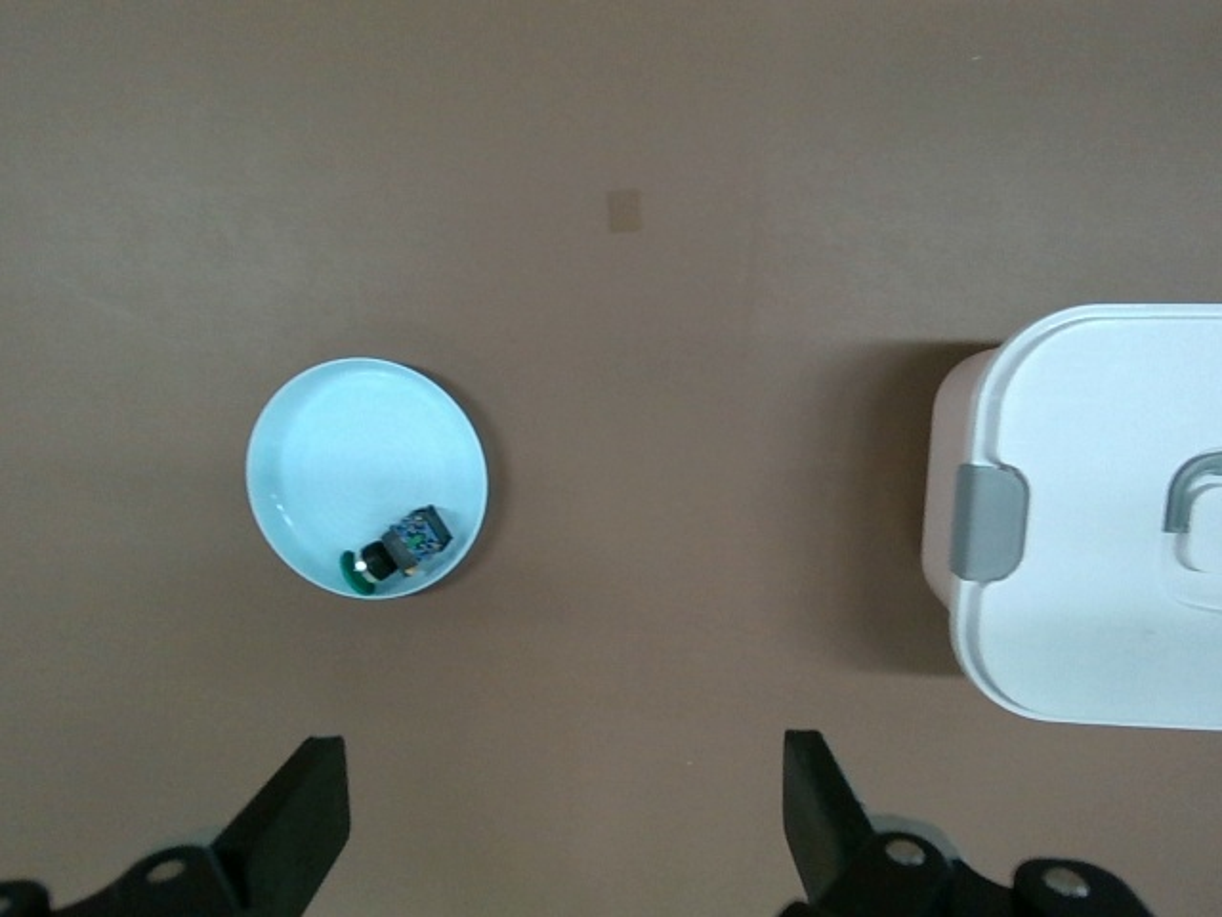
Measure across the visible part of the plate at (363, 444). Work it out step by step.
Actual size ≈ 18.9 cm
Edges: (247, 478), (487, 478)
Apparent size = 487 − 247 = 240 px
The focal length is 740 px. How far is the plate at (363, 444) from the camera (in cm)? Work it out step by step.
Depth = focal length × actual size / apparent size = 740 × 18.9 / 240 = 58.3 cm
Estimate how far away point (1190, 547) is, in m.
0.403
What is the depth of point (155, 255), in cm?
56.5
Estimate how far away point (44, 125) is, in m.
0.555
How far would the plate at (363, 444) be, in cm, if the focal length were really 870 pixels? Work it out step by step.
Depth = focal length × actual size / apparent size = 870 × 18.9 / 240 = 68.5 cm
